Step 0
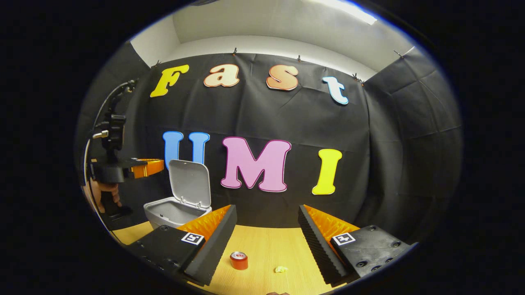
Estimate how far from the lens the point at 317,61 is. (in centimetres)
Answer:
~101.4 cm.
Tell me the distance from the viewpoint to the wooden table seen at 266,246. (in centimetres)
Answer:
~52.8 cm.
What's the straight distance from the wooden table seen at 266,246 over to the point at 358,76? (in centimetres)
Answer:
~213.6 cm.
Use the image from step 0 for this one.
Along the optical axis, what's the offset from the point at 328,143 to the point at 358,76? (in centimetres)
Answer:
~33.3 cm.
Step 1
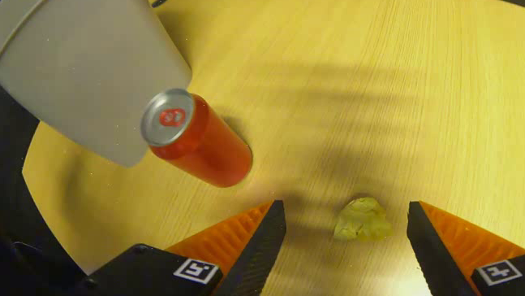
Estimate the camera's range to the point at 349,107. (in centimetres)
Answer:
~28.5 cm.
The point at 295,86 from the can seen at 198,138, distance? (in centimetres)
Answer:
~18.0 cm.
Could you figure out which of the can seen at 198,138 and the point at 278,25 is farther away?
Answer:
The point at 278,25.
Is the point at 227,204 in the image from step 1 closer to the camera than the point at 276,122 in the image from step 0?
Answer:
Yes.
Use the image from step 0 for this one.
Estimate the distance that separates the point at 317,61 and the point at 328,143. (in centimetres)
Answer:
~107.5 cm.
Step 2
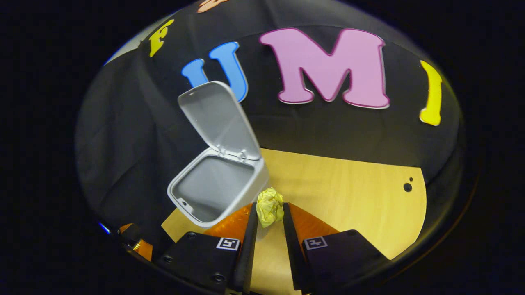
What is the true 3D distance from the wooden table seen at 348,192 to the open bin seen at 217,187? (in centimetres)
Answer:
~49.8 cm.
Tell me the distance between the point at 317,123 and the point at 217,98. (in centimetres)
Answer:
~38.3 cm.
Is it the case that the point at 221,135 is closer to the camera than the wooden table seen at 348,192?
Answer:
Yes.
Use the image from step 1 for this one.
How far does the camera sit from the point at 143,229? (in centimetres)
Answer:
~28.8 cm.
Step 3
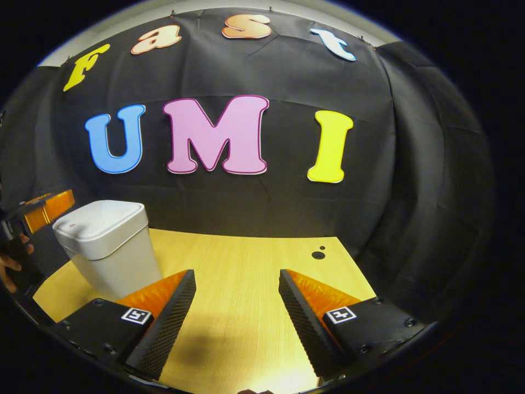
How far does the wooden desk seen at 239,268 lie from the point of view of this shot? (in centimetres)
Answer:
~55.8 cm.
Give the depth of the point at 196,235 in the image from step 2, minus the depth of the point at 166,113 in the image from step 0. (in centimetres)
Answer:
-54.5 cm.
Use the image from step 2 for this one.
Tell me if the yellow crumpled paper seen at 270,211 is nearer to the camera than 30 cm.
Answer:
Yes.
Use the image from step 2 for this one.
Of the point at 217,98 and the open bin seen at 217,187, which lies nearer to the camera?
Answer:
The point at 217,98.
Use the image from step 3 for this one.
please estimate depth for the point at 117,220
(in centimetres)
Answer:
~24.2 cm.
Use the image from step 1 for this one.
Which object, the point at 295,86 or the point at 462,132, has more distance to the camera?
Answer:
The point at 295,86.
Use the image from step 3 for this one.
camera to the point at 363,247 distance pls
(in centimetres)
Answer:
~88.2 cm.
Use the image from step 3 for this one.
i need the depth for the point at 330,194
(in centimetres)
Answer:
~71.2 cm.
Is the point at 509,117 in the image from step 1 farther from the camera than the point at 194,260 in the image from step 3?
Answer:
No.
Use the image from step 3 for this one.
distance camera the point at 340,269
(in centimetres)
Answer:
~58.1 cm.
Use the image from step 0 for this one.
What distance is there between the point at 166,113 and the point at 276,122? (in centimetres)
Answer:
~67.2 cm.
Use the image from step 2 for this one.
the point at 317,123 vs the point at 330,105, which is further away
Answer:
The point at 317,123.
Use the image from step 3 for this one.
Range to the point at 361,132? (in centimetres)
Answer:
~63.3 cm.
